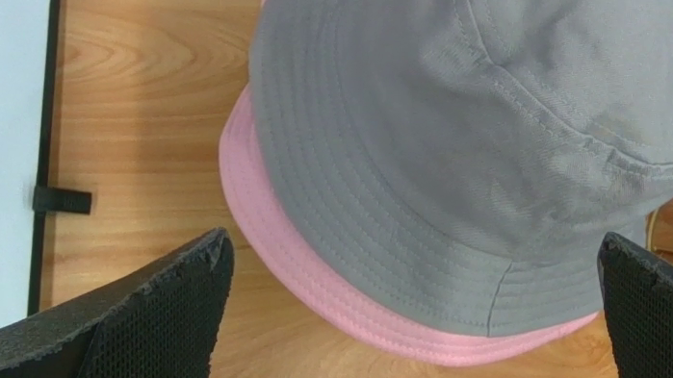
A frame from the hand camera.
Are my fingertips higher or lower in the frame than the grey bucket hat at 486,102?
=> Lower
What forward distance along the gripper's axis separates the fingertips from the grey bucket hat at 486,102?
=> 7.8 centimeters
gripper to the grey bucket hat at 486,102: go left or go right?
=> Right
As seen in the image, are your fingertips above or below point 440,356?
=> Above
